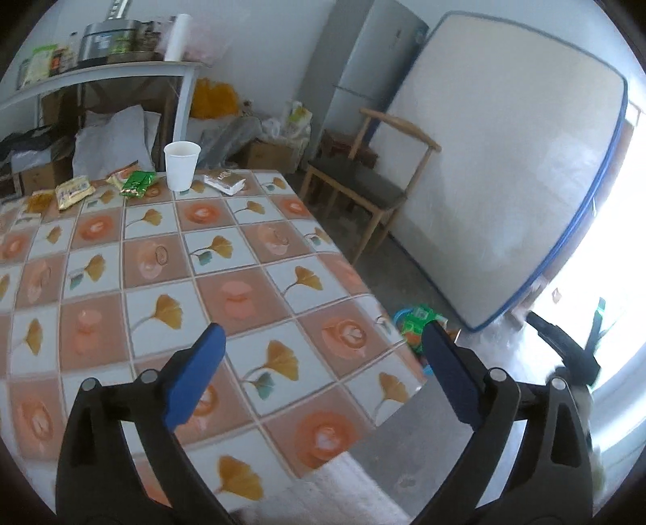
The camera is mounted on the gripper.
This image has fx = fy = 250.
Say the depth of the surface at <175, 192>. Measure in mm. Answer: 409
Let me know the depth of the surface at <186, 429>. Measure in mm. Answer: 154
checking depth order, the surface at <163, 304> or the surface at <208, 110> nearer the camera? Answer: surface at <163, 304>
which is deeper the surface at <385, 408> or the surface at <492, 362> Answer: surface at <492, 362>
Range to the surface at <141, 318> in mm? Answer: 214
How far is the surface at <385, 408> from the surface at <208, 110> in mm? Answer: 1801
